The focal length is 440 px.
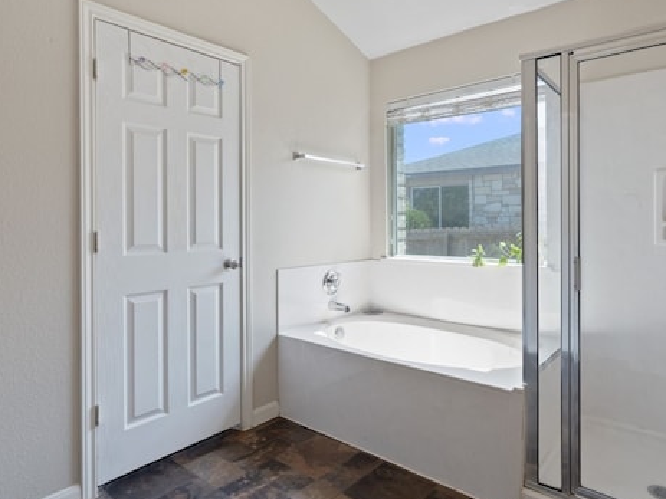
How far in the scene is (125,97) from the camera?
2.11m

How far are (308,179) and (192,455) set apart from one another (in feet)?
5.55

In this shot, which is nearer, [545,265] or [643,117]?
[545,265]

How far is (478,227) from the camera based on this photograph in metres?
2.90

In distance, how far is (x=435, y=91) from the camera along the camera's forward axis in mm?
3003

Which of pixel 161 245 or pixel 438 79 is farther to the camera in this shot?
pixel 438 79

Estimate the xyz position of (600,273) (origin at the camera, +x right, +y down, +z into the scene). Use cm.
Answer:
(152, 14, 237)

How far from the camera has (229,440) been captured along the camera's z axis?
251 centimetres

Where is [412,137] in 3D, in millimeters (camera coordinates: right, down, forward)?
(598, -839, 3263)

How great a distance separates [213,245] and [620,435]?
7.76ft

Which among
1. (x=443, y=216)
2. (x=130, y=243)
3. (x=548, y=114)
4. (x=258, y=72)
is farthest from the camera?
(x=443, y=216)

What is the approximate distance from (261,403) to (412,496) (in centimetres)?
112

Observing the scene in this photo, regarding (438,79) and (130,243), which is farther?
(438,79)

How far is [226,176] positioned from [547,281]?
1.72 m

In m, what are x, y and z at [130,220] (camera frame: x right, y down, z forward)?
(-0.92, -0.13, 2.16)

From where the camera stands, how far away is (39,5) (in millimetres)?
1870

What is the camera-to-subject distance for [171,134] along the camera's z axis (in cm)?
227

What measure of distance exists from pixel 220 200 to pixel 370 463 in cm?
156

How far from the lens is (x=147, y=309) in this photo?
7.33ft

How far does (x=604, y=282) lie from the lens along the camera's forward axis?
2.36 meters

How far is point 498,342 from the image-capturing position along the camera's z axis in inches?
99.5

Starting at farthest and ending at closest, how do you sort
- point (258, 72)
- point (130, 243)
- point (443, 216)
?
point (443, 216), point (258, 72), point (130, 243)

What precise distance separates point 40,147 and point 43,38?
1.42 feet
